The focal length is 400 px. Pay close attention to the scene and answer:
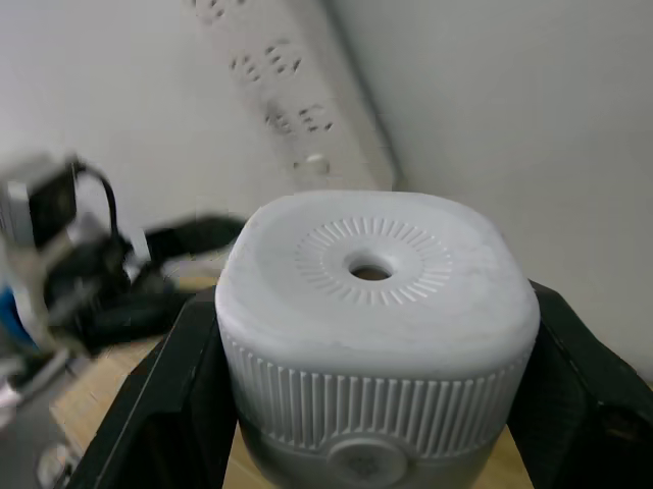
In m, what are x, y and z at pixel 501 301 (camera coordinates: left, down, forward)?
(-0.029, 0.010, 0.065)

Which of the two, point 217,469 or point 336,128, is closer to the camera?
point 217,469

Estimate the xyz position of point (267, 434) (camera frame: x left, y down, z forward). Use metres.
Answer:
(0.010, 0.033, 0.068)

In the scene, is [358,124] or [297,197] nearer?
[297,197]

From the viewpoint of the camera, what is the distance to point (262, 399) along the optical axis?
0.211 ft

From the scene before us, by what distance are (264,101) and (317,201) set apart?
0.204m

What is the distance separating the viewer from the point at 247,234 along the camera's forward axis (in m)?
0.082

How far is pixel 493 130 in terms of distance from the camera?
9.13 inches

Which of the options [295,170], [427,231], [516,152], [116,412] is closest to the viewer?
[116,412]

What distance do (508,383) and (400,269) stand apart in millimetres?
27

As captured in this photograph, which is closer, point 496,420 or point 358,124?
point 496,420

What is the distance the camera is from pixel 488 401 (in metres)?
0.062

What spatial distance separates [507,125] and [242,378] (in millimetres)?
217

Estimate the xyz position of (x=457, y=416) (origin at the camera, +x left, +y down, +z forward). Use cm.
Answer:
(-2.0, 2.7, 6.1)

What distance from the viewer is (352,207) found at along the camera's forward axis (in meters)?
0.094

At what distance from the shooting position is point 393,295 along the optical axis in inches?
2.67

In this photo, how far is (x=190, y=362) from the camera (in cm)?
6.3

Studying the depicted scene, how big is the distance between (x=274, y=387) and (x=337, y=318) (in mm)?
14

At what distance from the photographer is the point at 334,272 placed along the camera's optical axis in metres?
0.074

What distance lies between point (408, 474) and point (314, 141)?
23.8cm

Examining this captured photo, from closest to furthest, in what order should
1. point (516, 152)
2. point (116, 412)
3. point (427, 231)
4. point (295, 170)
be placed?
point (116, 412) < point (427, 231) < point (516, 152) < point (295, 170)

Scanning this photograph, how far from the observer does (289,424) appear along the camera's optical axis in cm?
6.4

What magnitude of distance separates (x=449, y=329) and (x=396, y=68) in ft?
0.709
